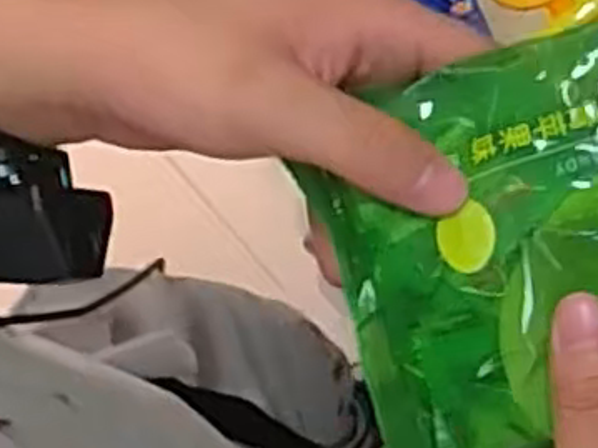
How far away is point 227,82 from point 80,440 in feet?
0.42

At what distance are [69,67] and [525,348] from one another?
0.492 ft

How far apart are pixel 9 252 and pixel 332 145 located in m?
0.12

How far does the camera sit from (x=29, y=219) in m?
0.34

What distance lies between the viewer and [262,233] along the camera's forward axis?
5.203 feet

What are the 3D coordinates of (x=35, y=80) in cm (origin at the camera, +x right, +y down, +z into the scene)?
(-7.3, -4.0, 31.8)

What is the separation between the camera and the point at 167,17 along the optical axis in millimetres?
308

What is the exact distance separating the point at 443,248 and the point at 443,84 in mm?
49

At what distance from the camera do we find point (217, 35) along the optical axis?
0.30 m

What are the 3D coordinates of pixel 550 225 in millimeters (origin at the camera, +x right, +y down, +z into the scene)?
(70, 0, 288)

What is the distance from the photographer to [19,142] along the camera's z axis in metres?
0.34

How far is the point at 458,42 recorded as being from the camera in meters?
0.31

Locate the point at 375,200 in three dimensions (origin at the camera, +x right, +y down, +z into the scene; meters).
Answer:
(0.022, -0.007, 0.309)

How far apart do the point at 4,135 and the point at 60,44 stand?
0.04 meters

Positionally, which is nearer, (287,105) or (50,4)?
(287,105)

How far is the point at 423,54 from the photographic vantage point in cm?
31.1

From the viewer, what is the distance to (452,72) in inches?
12.08

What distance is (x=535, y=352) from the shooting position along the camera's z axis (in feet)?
0.97

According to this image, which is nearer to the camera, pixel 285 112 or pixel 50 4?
pixel 285 112

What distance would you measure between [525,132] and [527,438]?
89mm
